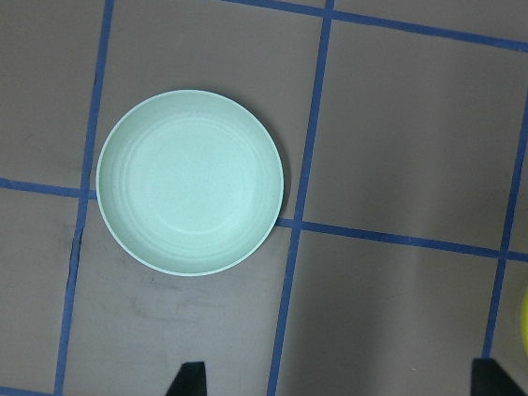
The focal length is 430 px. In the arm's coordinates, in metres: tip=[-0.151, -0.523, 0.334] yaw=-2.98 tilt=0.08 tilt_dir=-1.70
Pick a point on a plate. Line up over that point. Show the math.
Plate: at (190, 171)
Spot straight below the gripper: (306, 255)
Error right in the image ≈ -0.130 m
Error up in the image ≈ 0.096 m
Image right, in the arm's axes = (cos(yaw), sin(yaw)) = (cos(-2.98), sin(-2.98)) = (-0.987, -0.161)
Image up, in the arm's axes = (-sin(yaw), cos(yaw)) = (0.161, -0.987)
Move = error right × image right + error up × image up = -0.130 × (-0.987, -0.161) + 0.096 × (0.161, -0.987) = (0.144, -0.074) m
Goal = tip + move = (-0.151, -0.523) + (0.144, -0.074) = (-0.007, -0.597) m
Distance to move = √(0.144² + (-0.074)²) = 0.162 m
Lined up before the move (within 0.02 m)? 0.162 ≥ 0.02, so no
